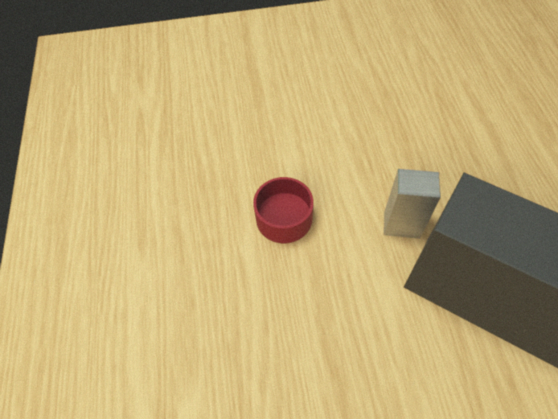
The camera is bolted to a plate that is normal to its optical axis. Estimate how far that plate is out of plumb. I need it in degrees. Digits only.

59

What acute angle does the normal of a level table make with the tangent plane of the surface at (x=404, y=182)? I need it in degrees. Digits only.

90

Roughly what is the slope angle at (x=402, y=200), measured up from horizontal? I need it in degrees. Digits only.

90

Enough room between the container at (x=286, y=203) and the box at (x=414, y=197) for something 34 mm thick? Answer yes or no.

Yes

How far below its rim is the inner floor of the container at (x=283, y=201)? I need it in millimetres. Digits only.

20

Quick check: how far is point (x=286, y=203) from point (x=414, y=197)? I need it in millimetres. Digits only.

107

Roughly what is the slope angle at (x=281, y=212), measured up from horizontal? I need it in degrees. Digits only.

0

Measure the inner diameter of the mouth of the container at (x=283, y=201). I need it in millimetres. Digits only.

42

